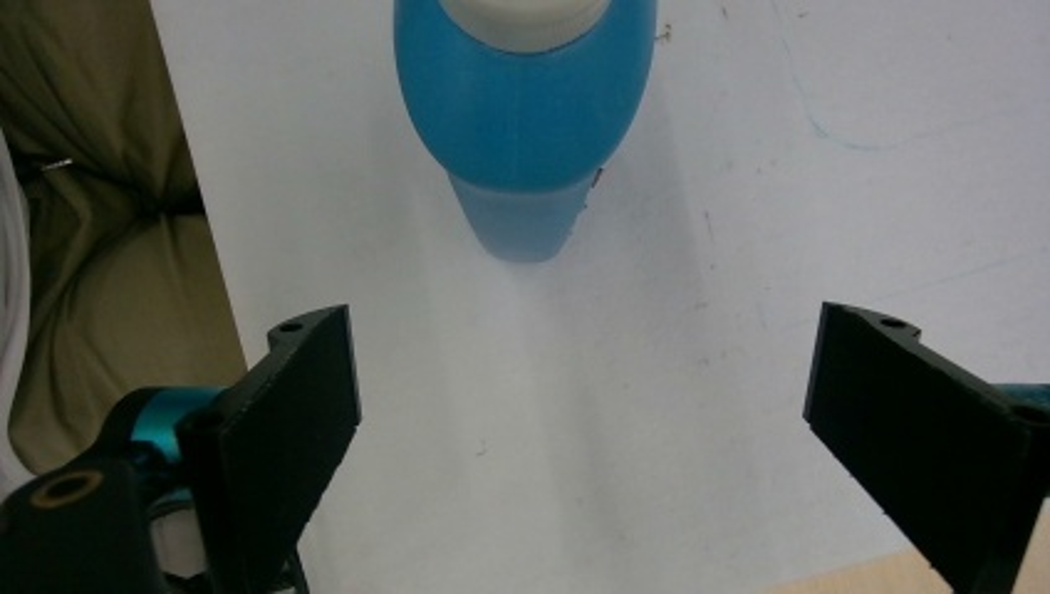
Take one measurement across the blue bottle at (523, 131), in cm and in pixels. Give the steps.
Real size: about 4.1 cm
Endpoints: (417, 131), (625, 131)
Size in pixels = 625 - 417 = 208 px
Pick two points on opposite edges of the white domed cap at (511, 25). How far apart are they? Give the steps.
Real size: about 2.2 cm
Endpoints: (459, 25), (593, 25)
Size in pixels = 593 - 459 = 134 px
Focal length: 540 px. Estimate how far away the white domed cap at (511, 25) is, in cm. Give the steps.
Distance = focal length * real size / size in pixels = 540 * 2.2 / 134 = 8.9 cm
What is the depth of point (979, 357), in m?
0.263
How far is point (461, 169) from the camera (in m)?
0.107
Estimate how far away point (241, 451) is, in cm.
6.5
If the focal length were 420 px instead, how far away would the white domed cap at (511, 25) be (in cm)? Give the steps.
Distance = focal length * real size / size in pixels = 420 * 2.2 / 134 = 6.9 cm
